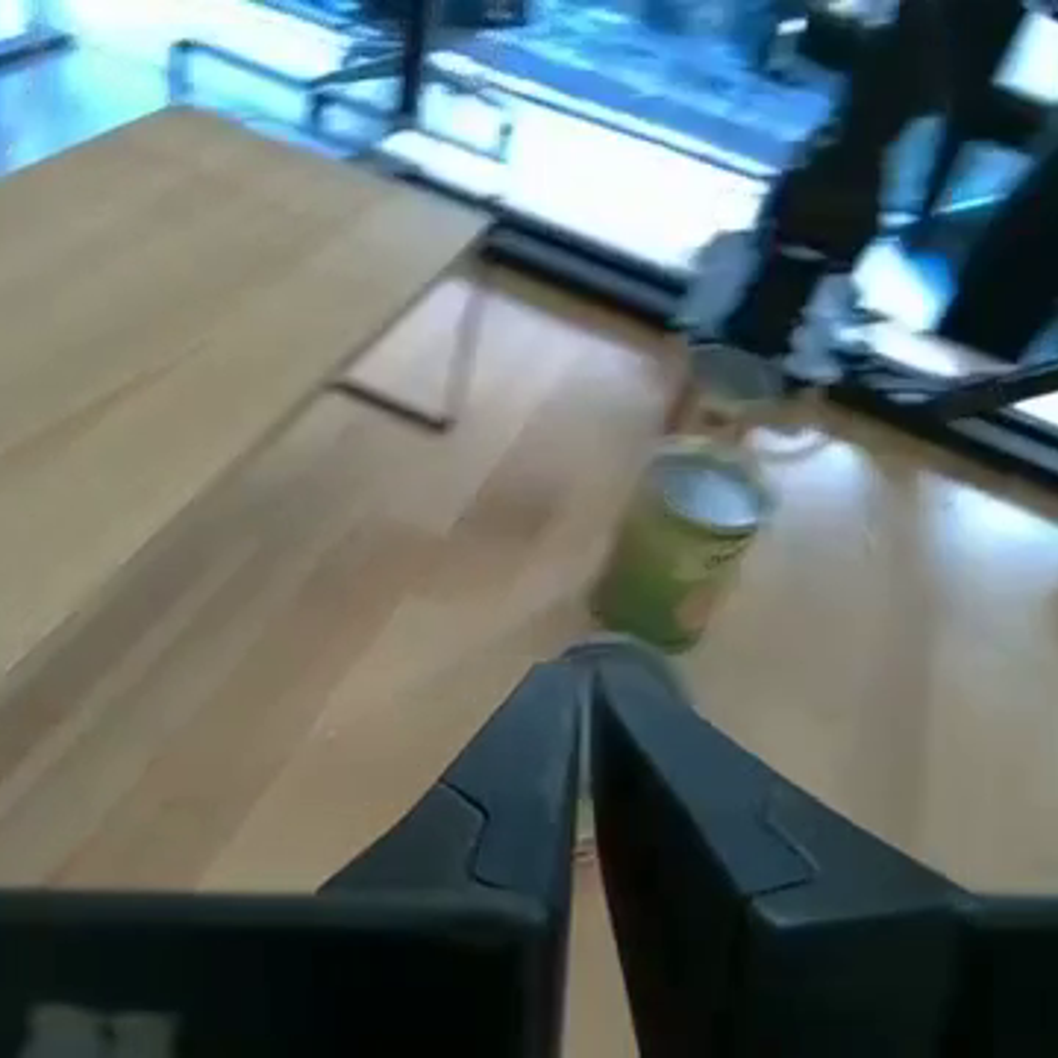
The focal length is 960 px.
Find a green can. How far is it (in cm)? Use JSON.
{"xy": [700, 501], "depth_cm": 45.4}
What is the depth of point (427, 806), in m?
0.071
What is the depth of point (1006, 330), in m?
1.064
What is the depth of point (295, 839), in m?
0.397
